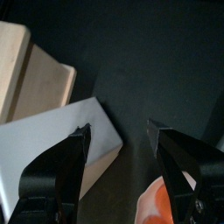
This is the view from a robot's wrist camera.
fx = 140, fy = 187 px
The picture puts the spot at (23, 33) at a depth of 17.4 cm.
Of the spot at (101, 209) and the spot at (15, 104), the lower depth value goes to the spot at (15, 104).
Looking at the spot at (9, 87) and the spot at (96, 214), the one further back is the spot at (96, 214).
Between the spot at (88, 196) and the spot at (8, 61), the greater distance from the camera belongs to the spot at (88, 196).
